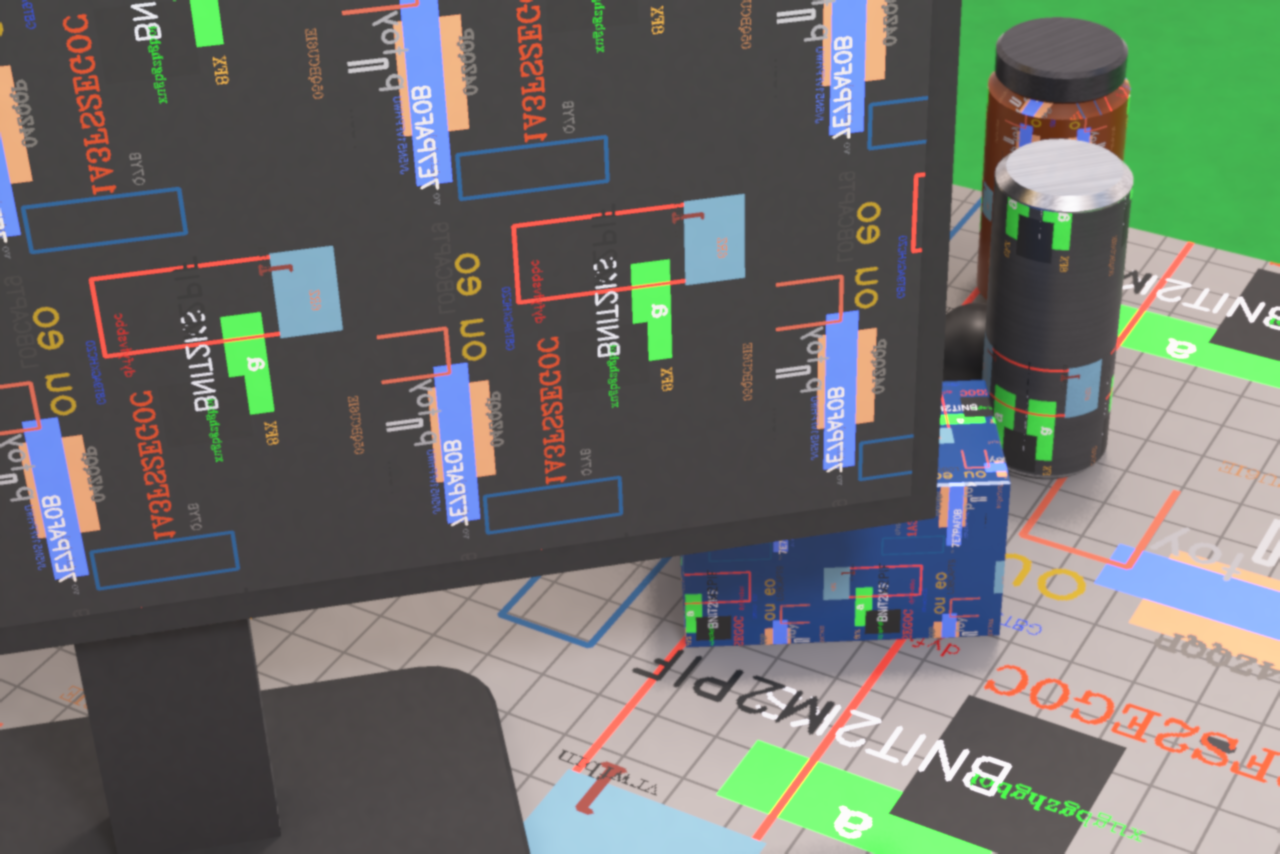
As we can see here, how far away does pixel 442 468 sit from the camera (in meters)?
0.767

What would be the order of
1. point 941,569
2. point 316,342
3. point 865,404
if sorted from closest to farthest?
point 316,342 < point 865,404 < point 941,569

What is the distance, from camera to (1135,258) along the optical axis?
3.812 feet

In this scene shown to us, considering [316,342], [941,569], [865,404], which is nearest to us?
[316,342]

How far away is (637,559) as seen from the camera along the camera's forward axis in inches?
31.62

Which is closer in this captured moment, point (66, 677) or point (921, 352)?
point (921, 352)

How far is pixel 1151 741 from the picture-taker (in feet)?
2.935

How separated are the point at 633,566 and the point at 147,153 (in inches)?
13.85

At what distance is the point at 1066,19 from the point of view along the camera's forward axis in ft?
3.558

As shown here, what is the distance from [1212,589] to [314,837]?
1.179 feet

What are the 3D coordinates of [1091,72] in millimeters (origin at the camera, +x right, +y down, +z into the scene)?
(190, -149, 1045)

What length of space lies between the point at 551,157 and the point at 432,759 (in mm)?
263

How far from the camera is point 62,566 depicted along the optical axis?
760 millimetres

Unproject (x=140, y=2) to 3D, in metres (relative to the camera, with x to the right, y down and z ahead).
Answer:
(-0.133, -0.113, 0.661)

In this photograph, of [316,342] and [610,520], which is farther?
[610,520]

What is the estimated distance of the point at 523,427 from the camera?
0.764m

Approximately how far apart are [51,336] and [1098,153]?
441 mm

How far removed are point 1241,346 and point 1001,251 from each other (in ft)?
0.591

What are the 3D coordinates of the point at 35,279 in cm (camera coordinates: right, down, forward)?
(-17.0, -4.2, 70.2)

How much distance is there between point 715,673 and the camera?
0.931m

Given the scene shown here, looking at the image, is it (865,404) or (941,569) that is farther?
(941,569)

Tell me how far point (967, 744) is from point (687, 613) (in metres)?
0.116

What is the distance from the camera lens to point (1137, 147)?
2.640m
